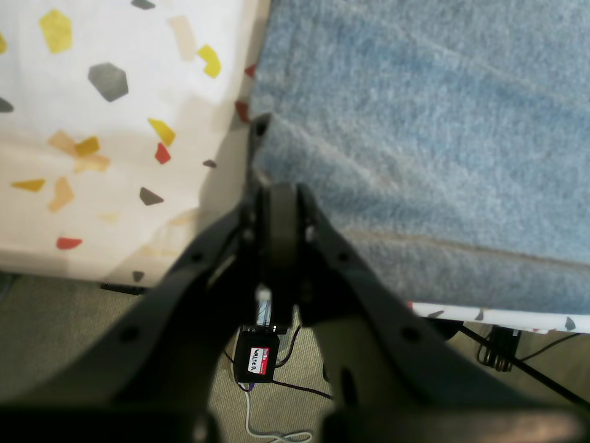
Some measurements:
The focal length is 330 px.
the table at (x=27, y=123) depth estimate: 0.121 metres
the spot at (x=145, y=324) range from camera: 0.063 metres
